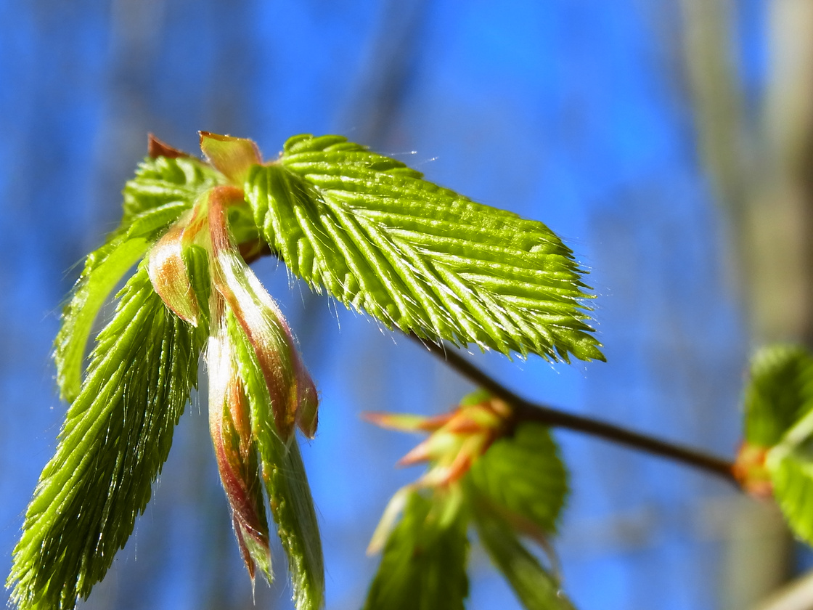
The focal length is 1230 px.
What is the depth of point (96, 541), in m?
0.081
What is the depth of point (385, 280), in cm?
8.7
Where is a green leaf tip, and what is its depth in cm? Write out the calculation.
Location: (420, 251)
Edge pixels: (247, 176), (602, 354)
Span in pixels = √((602 - 247)² + (354 - 176)²) = 397 px
Real span ≈ 2.8 cm
Distance = focal length · real span / span in pixels = 1230 · 2.8 / 397 = 8.7 cm
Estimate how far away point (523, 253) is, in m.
0.084
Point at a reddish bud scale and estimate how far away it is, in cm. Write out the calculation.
Location: (236, 453)
Edge pixels: (219, 319), (252, 579)
Span in pixels = √((252 - 219)² + (579 - 319)²) = 262 px
Real span ≈ 1.8 cm
Distance = focal length · real span / span in pixels = 1230 · 1.8 / 262 = 8.5 cm
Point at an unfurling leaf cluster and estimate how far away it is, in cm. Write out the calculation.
Location: (255, 346)
Edge pixels: (12, 568), (468, 200)
Span in pixels = √((468 - 12)² + (568 - 200)²) = 586 px
Real span ≈ 4.1 cm
Distance = focal length · real span / span in pixels = 1230 · 4.1 / 586 = 8.6 cm
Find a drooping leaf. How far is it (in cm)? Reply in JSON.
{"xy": [102, 456], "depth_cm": 8.2}
